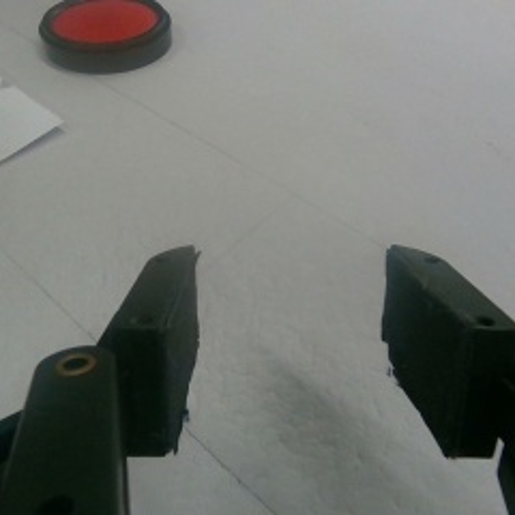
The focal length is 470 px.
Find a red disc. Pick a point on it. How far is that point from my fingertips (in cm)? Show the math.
Where the fingertips would meet: pixel (287, 284), depth ≈ 11.2 cm
Red disc: pixel (97, 22), depth ≈ 24.7 cm
Ahead = object depth - fingertip depth = 24.7 - 11.2 = 13.5 cm
Right of the fingertips ≈ -9.0 cm
Down from the fingertips ≈ -13.1 cm
Total distance = √(ahead² + right² + down²) = √(13.5² + (-9.0)² + (-13.1)²) = 20.9 cm
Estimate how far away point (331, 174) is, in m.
0.191
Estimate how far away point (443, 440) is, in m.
0.076
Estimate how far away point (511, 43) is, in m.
0.269
